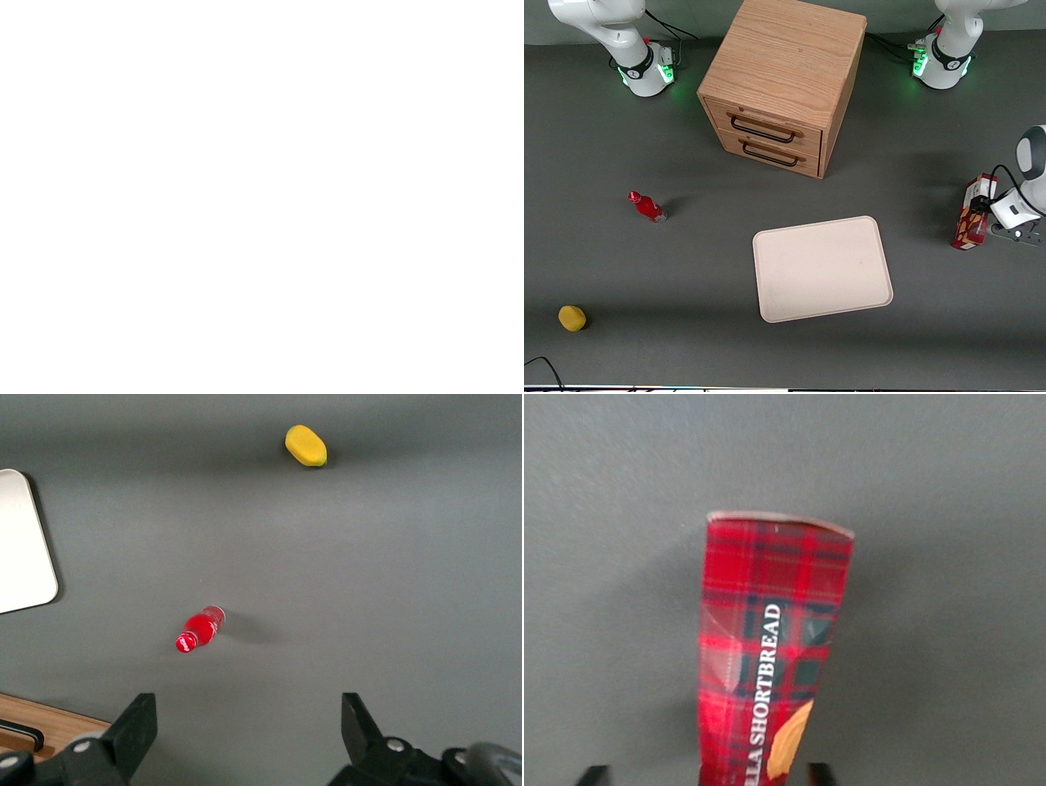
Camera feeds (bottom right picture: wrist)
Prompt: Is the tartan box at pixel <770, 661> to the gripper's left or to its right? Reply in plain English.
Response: To reach the tartan box at pixel <770, 661>, the hand has to go right.

